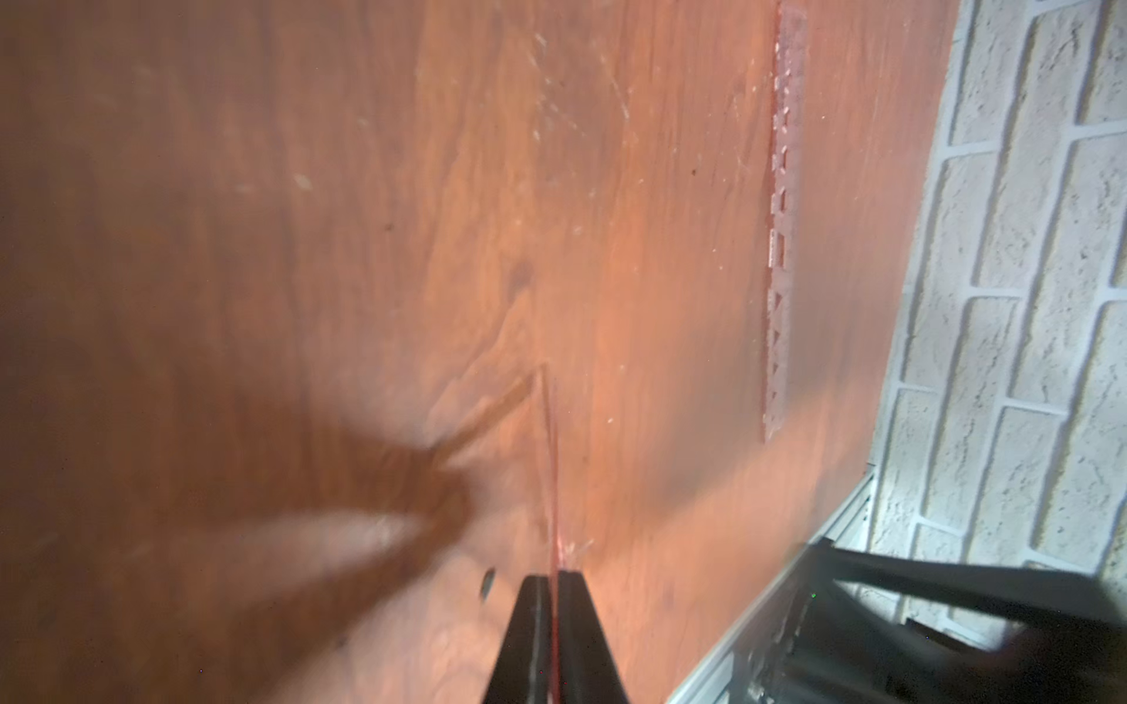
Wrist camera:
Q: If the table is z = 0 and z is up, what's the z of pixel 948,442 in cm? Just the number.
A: 5.7
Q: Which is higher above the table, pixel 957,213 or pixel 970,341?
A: pixel 970,341
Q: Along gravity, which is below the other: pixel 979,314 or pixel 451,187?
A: pixel 451,187
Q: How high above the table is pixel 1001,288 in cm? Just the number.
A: 7.1
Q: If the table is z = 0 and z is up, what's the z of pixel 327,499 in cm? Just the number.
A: 0.0
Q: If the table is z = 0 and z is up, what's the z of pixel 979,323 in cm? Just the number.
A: 6.0
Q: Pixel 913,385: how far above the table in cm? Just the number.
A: 1.7
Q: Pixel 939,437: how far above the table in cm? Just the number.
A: 4.9
